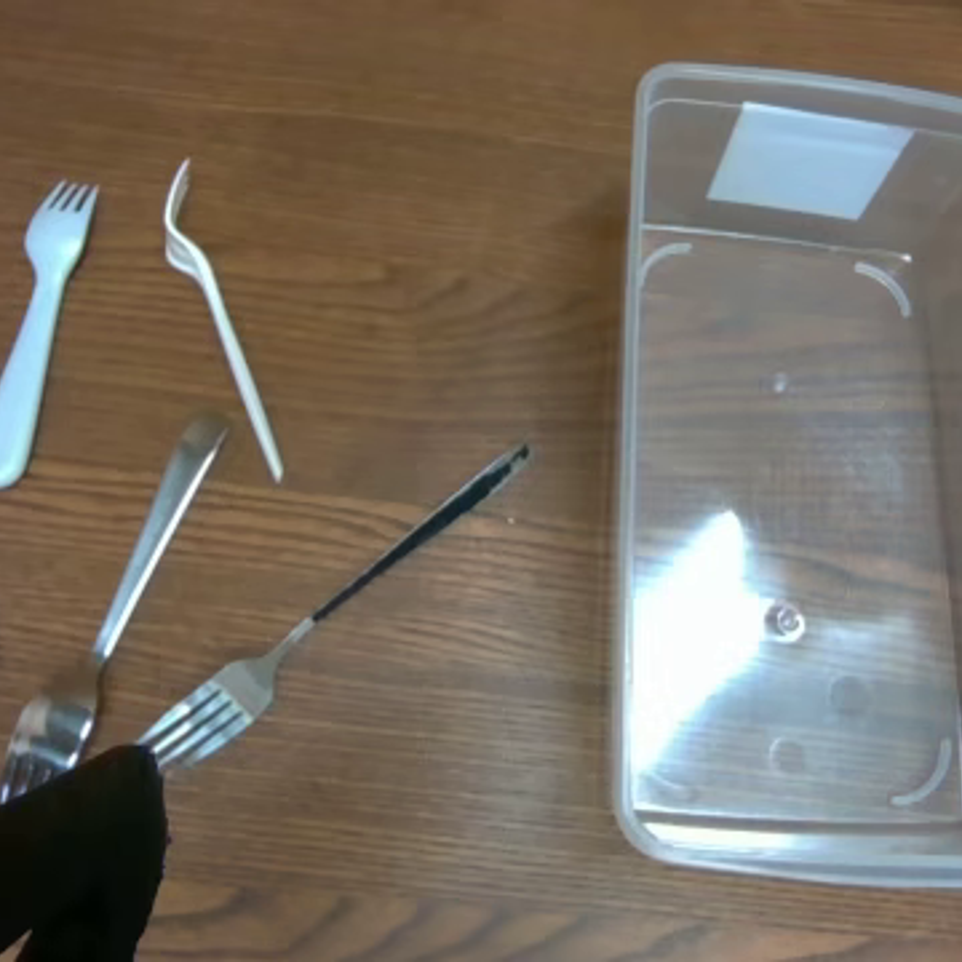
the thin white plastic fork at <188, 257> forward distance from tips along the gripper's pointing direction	347 mm
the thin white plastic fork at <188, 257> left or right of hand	left
